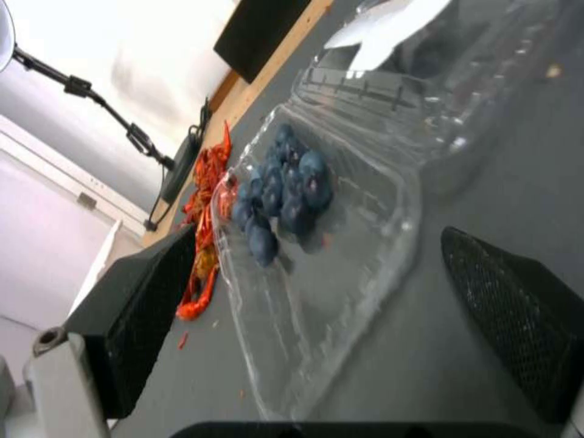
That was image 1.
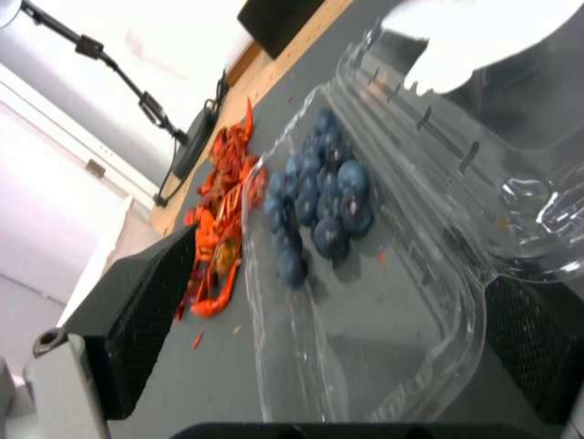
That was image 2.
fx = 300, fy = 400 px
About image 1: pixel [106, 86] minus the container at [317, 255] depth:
61.6 centimeters.
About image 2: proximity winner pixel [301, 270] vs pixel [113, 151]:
Pixel [301, 270].
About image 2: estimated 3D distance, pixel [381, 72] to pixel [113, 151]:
89.5 centimeters.
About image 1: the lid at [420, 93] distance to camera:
18.1 centimeters.
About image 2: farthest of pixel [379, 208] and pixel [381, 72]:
Pixel [381, 72].
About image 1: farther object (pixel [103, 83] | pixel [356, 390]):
Pixel [103, 83].
